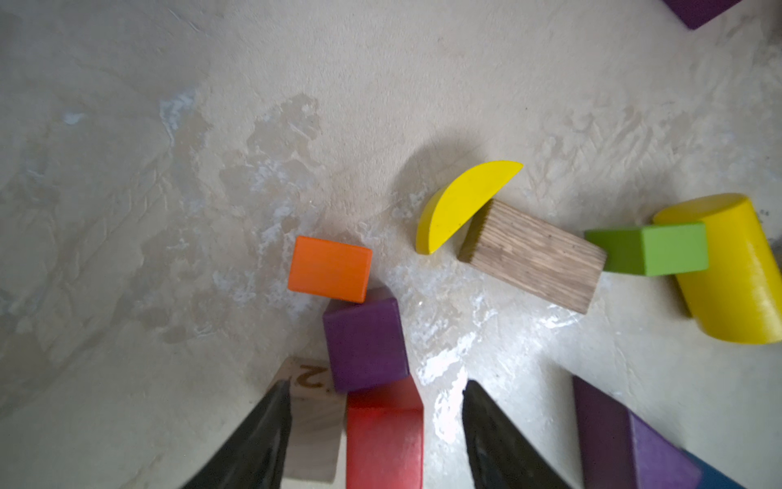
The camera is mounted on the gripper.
Input: Does nudging the orange block at column 330, row 269 on its right side, as the camera sees it, move it closer or farther, relative to the brown wooden block at column 534, row 256?
Output: Farther
Input: If a sideways scanning beam hits the brown wooden block at column 534, row 256 after the pale block at column 310, row 406, is it travelling toward the left or right?
Output: Right
Input: In pixel coordinates with the origin at the top-left and y increasing downward, which has the smaller y value: the pale block at column 310, row 406 or the green block at column 651, row 250?
Output: The green block
Input: From the camera's view, which side of the pale block at column 310, row 406 should you push, left or right, to slide it away from the green block at column 651, row 250?
Output: Right
Input: Which edge of the image, left or right, should be trimmed inward to remove the green block at column 651, row 250 while keeping the orange block at column 330, row 269?
Output: Right
